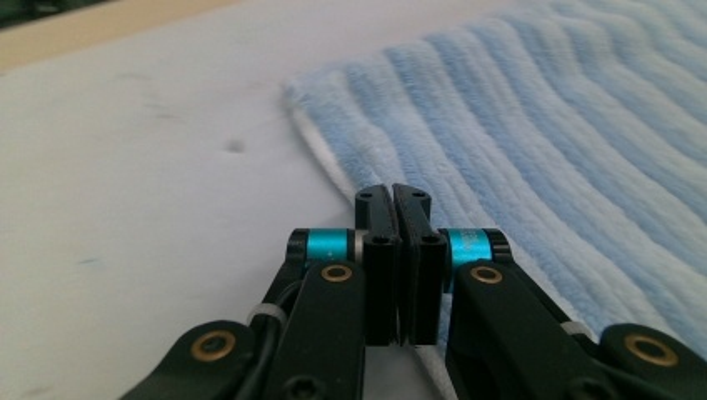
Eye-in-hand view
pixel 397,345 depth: 3 inches
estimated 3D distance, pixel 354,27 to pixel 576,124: 4 inches
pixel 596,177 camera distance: 4 inches
